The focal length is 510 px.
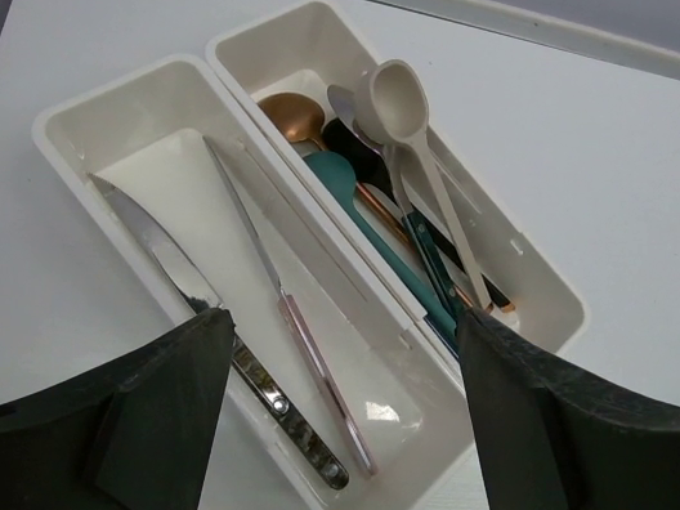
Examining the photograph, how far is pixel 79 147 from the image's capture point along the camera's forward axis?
0.285 m

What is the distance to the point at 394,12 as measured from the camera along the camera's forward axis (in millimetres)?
417

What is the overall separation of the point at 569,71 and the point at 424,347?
12.73 inches

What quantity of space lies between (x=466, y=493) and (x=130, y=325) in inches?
8.82

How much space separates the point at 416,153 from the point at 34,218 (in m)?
0.226

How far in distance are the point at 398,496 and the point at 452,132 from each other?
0.868 feet

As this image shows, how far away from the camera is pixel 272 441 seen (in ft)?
0.758

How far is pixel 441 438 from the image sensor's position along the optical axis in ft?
0.929

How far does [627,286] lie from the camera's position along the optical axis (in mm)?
380

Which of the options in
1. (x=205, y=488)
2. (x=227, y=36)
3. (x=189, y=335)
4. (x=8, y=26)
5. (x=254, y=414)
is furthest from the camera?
(x=8, y=26)

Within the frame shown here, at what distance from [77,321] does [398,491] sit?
0.199 metres

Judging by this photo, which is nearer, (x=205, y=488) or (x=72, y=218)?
(x=205, y=488)

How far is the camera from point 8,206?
0.298 meters

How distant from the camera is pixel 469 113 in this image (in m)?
0.401

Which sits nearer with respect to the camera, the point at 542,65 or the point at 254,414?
the point at 254,414

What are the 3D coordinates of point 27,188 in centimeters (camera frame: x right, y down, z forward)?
(-18.4, -3.9, 30.3)

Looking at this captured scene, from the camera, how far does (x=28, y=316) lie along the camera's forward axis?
0.281 metres

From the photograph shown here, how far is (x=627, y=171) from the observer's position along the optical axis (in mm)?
420

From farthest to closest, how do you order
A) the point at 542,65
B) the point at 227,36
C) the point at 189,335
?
1. the point at 542,65
2. the point at 227,36
3. the point at 189,335

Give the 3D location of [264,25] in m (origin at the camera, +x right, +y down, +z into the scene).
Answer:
(-0.045, -0.139, 0.306)

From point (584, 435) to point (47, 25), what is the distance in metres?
0.397

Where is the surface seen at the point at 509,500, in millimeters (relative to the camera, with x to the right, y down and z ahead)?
(35, 50, 100)

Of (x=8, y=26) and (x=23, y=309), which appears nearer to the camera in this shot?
(x=23, y=309)
